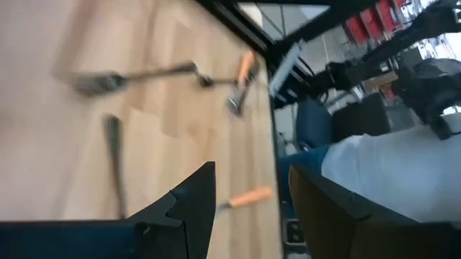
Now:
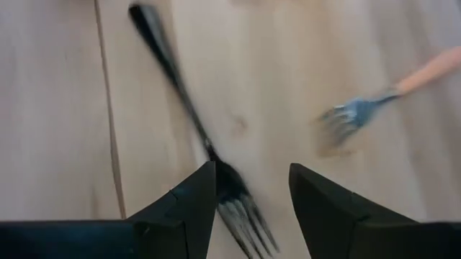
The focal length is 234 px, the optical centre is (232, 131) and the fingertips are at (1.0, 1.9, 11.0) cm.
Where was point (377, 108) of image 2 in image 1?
[220, 210]
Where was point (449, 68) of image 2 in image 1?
[258, 198]
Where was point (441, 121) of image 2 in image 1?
[250, 228]
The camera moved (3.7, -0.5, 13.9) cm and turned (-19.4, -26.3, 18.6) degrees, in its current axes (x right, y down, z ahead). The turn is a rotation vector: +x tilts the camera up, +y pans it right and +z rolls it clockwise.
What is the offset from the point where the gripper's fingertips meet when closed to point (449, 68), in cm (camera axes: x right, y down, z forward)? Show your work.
In image 1: (258, 198)
Lens distortion: small
With the camera's turn undone = (258, 198) rotated by (19.4, 26.3, -18.6) degrees = (389, 89)
Shift in x = 389 - 449 = -60 px
Pixels from centre = 389 - 232 = 157 px
Depth = (focal length * move right - pixels from centre * move ahead) / shift = (234 * 3.7 - 157 * 13.9) / (-60) = (865.8 - 2182.3) / (-60) = -1316.5 / (-60) = 21.9 cm
Right of the camera ~ 20.5 cm
Down from the camera ~ -5.9 cm
From the fingertips = (right, down, depth) - fingertips = (20.5, -5.9, 21.9) - (1.0, 1.9, 11.0) = (19.5, -7.8, 10.9) cm
Between the fingers? no
